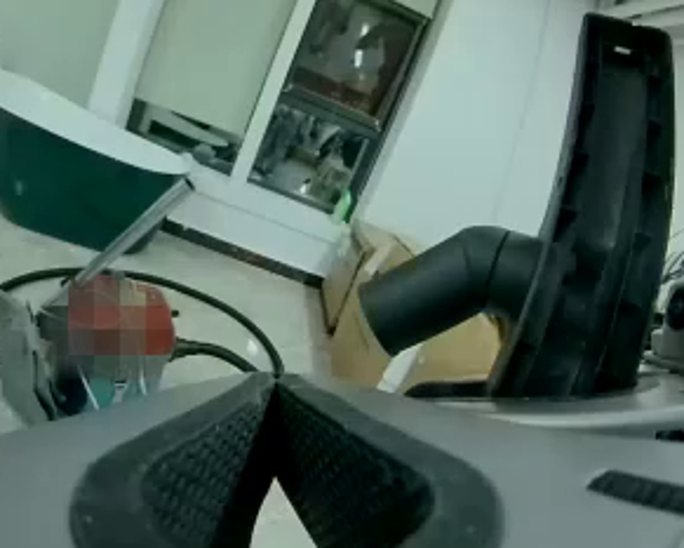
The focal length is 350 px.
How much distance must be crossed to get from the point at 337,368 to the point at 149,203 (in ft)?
3.83

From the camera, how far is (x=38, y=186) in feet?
3.93

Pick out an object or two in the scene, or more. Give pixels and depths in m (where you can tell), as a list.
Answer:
- green bathtub (69, 154): 1.161 m
- metal wand (132, 229): 0.592 m
- nozzle (605, 212)

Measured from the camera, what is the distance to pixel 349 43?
6.463 feet

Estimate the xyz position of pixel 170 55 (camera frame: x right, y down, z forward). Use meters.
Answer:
(-1.006, -1.299, 1.695)

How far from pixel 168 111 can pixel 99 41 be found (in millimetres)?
682

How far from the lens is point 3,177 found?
111.5 cm

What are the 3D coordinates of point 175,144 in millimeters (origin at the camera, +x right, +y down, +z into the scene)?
(-1174, -899, 2211)

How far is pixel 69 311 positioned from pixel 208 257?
55.79 inches

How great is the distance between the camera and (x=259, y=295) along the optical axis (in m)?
1.93

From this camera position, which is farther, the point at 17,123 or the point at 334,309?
the point at 334,309

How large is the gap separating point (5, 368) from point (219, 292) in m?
1.16

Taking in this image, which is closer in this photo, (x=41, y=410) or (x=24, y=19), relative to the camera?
(x=41, y=410)

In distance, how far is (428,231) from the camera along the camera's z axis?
7.454ft

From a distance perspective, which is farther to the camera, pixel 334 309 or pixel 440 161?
pixel 440 161

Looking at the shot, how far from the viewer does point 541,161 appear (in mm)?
2204

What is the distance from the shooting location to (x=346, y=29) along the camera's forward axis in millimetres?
1925

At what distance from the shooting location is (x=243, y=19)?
168.7 centimetres
